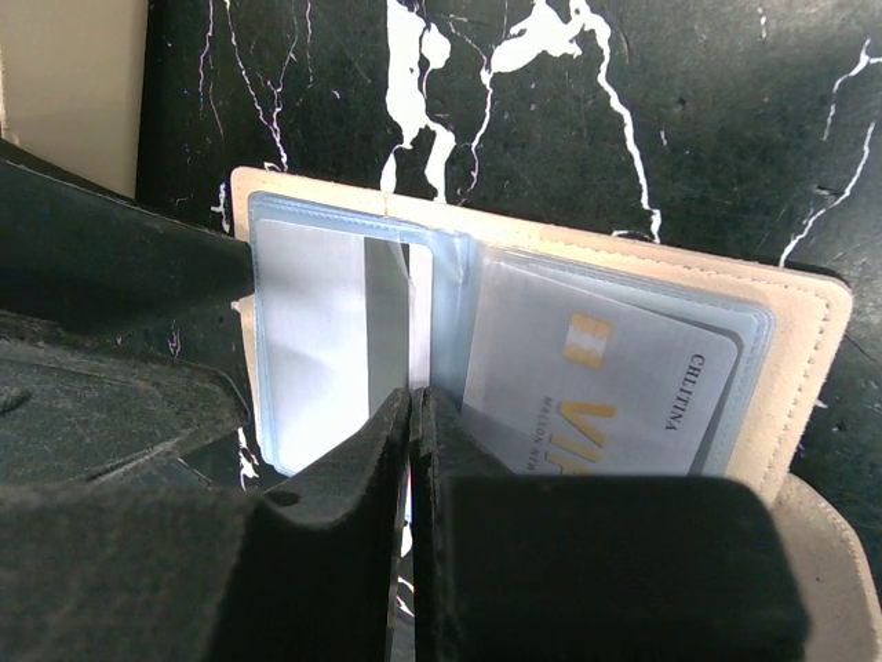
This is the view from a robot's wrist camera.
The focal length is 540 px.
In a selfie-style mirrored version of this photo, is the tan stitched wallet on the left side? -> yes
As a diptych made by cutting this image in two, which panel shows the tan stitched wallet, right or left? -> right
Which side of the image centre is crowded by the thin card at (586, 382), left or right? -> right
